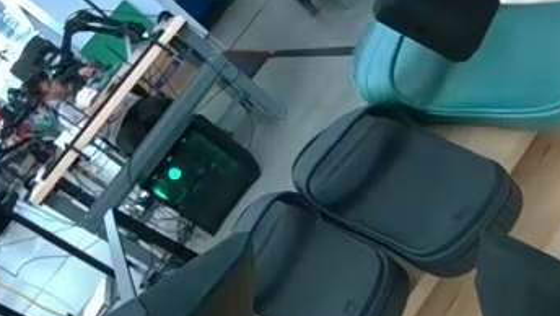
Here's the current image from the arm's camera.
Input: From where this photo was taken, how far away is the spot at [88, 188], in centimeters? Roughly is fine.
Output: 334 centimeters or so.
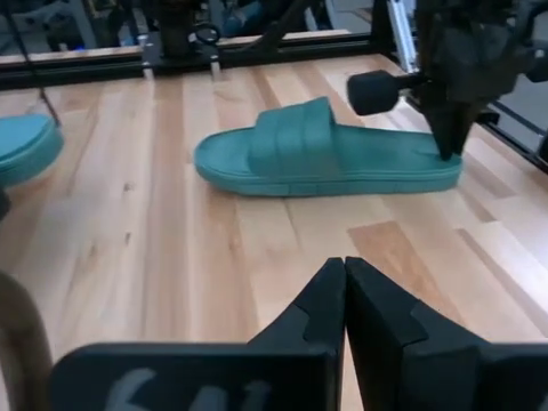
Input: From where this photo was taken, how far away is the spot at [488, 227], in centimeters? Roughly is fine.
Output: 31 centimeters or so.
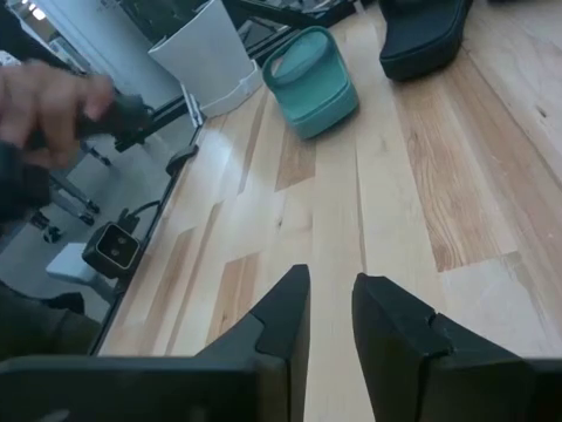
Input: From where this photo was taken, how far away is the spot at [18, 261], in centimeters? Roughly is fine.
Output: 311 centimeters or so.
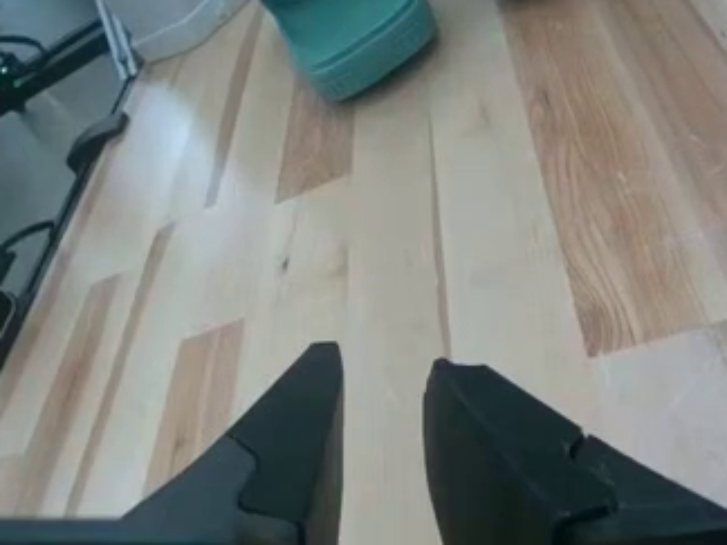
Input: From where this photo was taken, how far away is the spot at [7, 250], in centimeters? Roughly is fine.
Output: 46 centimeters or so.
